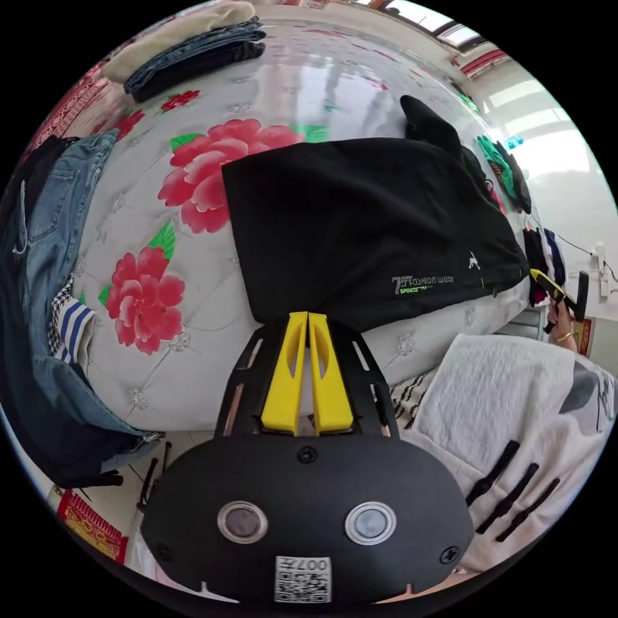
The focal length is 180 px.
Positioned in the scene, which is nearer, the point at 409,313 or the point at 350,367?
the point at 350,367

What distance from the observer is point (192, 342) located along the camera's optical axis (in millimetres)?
159

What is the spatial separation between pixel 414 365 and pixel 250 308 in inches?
8.93

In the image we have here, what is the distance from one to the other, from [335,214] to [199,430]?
301 millimetres

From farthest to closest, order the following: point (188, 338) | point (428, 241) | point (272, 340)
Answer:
point (428, 241) → point (188, 338) → point (272, 340)

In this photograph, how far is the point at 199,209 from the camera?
0.149 m

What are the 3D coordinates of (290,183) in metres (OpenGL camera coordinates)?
(-0.024, 0.148, -0.172)

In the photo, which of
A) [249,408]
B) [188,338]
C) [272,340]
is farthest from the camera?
[188,338]

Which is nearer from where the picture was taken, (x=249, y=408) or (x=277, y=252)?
(x=249, y=408)

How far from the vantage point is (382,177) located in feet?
0.610

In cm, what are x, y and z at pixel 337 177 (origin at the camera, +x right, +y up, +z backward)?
(3.0, 16.0, -17.4)

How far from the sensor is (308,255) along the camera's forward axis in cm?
17.6

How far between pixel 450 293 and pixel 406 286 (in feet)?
0.308

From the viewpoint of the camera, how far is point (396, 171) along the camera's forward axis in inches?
7.47

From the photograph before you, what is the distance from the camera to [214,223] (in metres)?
0.155

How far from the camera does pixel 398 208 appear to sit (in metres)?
0.186

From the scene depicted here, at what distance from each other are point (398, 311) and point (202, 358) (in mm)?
222

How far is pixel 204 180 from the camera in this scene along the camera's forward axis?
0.146m

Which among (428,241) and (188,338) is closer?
(188,338)

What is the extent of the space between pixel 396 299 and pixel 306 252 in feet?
0.389

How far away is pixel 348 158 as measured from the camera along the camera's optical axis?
17.6 centimetres

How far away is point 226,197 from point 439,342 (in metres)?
0.335

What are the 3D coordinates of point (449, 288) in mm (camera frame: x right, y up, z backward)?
(206, 40, -223)
